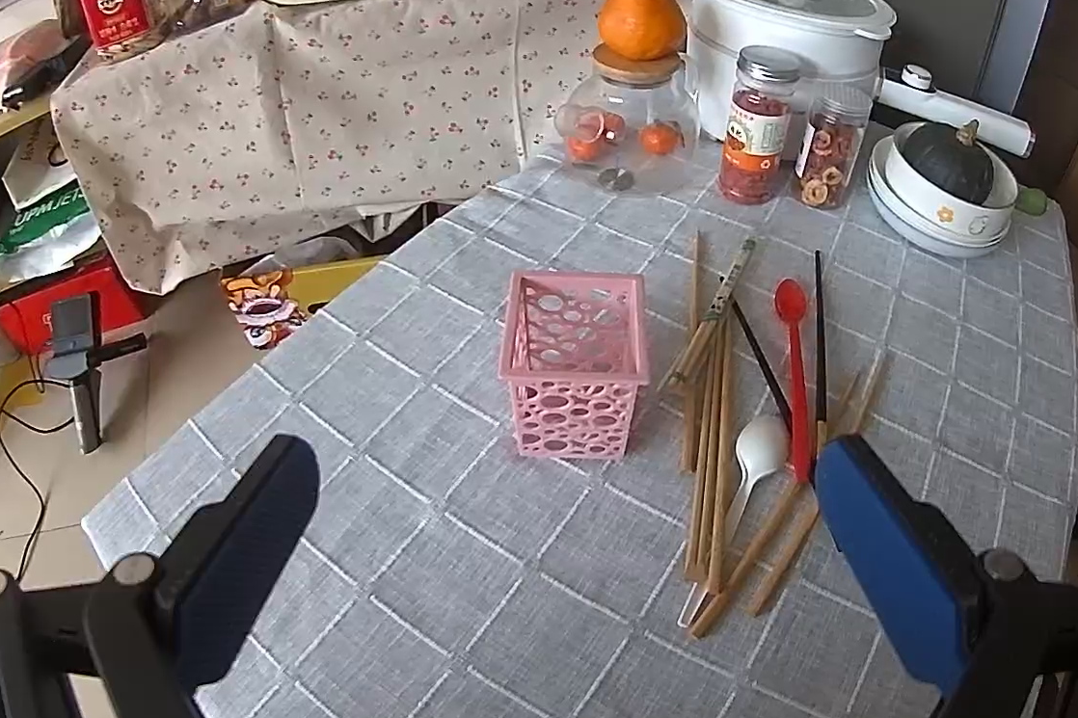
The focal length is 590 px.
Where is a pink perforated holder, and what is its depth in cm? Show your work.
Location: (572, 351)
Edges: (570, 456), (578, 272)
Span in the image = √((578 - 570)² + (456 - 272)²) = 184 px
Physical span ≈ 11.4 cm
Distance from the camera = focal length · physical span / span in the image = 590 · 11.4 / 184 = 36.6 cm
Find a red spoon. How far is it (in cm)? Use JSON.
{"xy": [792, 304], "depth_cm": 45.6}
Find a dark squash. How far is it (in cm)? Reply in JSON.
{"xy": [947, 155], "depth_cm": 46.2}
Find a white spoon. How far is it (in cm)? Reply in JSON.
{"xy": [765, 438], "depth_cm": 36.3}
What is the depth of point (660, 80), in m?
0.506
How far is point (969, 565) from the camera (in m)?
0.064
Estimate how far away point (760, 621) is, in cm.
28.5
